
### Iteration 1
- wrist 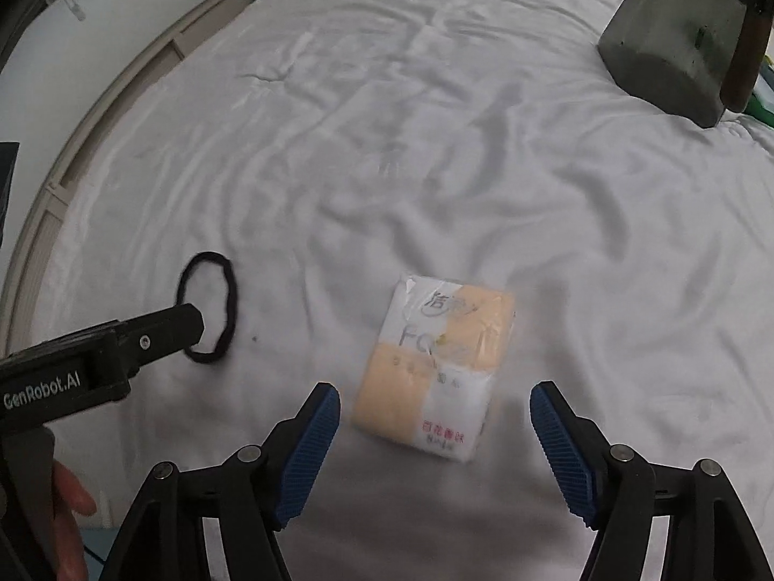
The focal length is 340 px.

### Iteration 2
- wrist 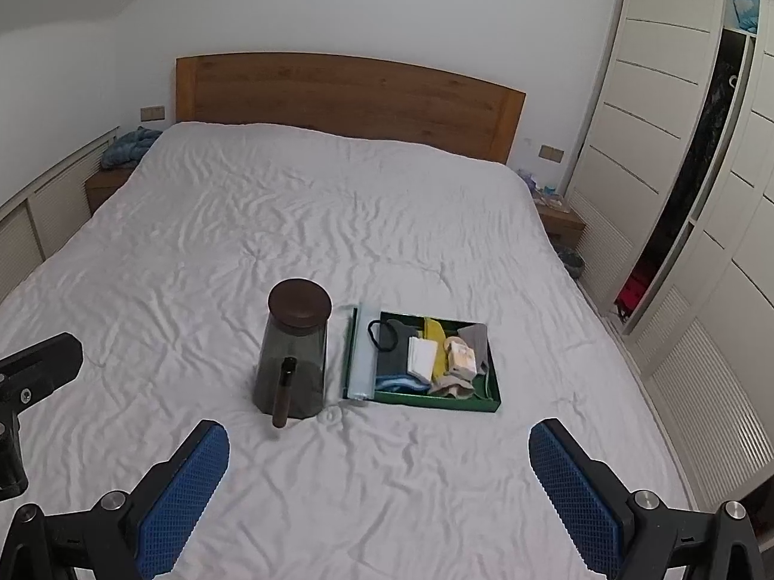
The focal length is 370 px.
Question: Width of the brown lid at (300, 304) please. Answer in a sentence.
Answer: The estimated width of the brown lid at (300, 304) is 8.1 cm.

